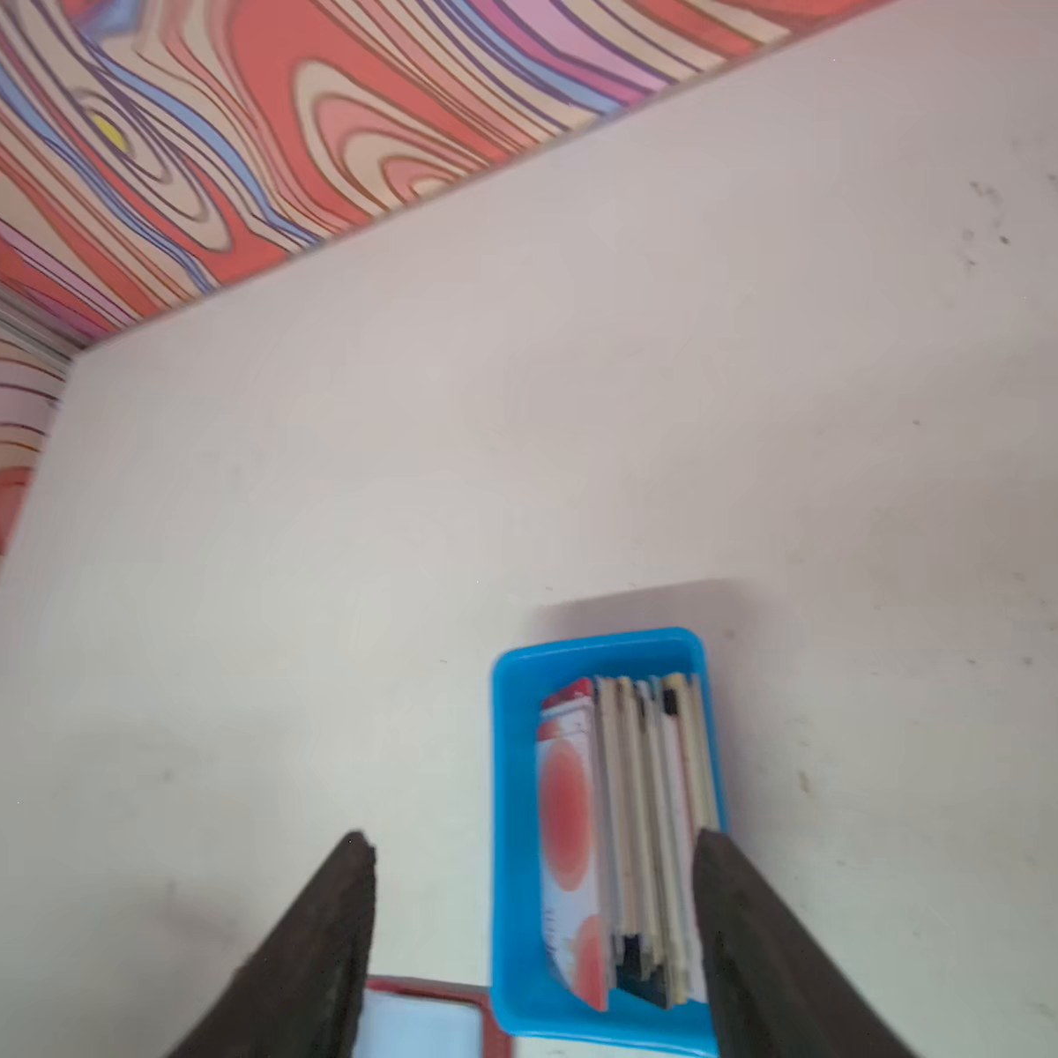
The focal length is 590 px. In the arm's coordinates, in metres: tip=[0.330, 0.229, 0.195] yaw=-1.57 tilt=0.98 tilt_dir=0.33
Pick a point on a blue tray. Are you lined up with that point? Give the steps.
Blue tray: at (533, 1001)
Spot straight below the gripper: (710, 837)
Offset right in the picture: about -0.067 m
Offset up in the picture: about -0.052 m
Picture right, in the arm's axes = (cos(yaw), sin(yaw)) = (cos(-1.57), sin(-1.57)) = (0.001, -1.000)
Picture up, in the arm's axes = (-sin(yaw), cos(yaw)) = (1.000, 0.001)
Move = offset right * picture right + offset up * picture up = -0.067 * (0.001, -1.000) + (-0.052) * (1.000, 0.001) = (-0.052, 0.067) m
New position = tip + move = (0.330, 0.229) + (-0.052, 0.067) = (0.278, 0.296) m
Distance to move = sqrt((-0.052)^2 + 0.067^2) = 0.085 m
Lined up (within 0.02 m)? 0.085 >= 0.02, so no
